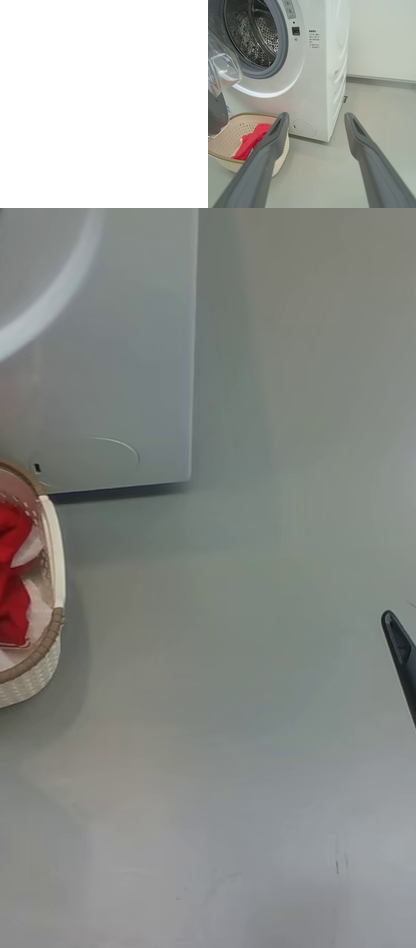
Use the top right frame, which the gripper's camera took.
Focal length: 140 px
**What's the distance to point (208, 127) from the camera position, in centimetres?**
Approximately 27.0 centimetres.

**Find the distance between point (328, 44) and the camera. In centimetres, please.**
The depth is 39.2 centimetres.

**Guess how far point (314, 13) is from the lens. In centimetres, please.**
I'd say 35.1 centimetres.

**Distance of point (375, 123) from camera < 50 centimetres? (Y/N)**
N.

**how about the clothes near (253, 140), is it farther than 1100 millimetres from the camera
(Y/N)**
N.

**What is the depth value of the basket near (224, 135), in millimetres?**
Roughly 546 millimetres from the viewpoint.

